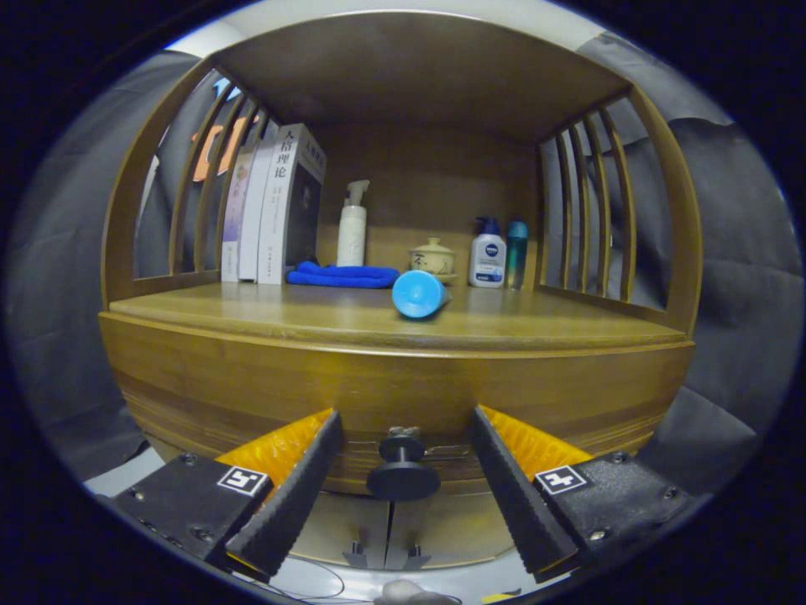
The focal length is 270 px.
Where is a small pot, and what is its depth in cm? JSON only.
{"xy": [431, 259], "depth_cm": 40.7}
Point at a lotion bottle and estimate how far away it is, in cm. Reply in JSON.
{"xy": [353, 213], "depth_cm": 42.0}
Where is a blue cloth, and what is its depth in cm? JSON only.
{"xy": [331, 276], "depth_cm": 33.9}
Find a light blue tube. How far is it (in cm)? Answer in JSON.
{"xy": [421, 295], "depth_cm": 17.1}
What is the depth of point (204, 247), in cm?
27.7
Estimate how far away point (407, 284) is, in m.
0.172
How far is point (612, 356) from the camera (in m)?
0.133
